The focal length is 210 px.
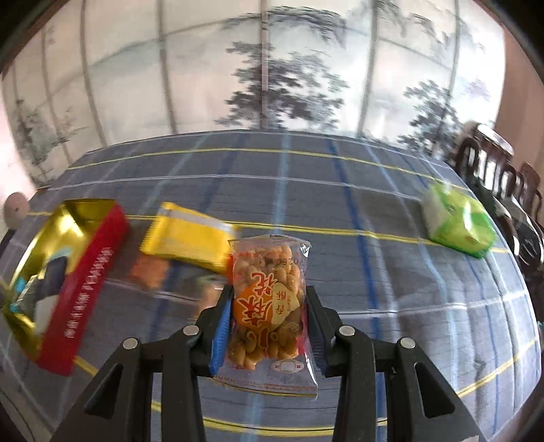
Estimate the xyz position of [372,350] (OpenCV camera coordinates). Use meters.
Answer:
(0.038, 0.042, 0.061)

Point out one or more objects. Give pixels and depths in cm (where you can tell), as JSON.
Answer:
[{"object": "yellow packet", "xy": [190, 238], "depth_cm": 20.9}, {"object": "clear peanut packet", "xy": [269, 296]}, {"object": "painted folding screen", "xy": [272, 68], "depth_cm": 67.6}, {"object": "green pouch", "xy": [459, 224]}]

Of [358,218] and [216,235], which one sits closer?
[216,235]

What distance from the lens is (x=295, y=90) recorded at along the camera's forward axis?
0.758 metres

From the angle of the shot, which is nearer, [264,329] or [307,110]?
[264,329]

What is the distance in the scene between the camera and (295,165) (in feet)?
1.179

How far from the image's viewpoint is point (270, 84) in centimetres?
73.5

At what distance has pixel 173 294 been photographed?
7.46 inches

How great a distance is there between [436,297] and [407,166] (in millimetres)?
351

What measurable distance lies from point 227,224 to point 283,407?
0.636 ft

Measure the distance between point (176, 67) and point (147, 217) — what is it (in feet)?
2.943

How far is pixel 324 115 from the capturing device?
33.53 inches

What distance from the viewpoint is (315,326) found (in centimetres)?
8.5

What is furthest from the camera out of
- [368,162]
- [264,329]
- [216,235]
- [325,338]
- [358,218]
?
[368,162]

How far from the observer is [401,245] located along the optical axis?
23.3 centimetres

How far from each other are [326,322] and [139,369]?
7.7 centimetres

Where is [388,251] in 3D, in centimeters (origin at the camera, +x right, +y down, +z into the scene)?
(14.7, 2.0, 22.7)

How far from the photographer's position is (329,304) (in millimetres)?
185
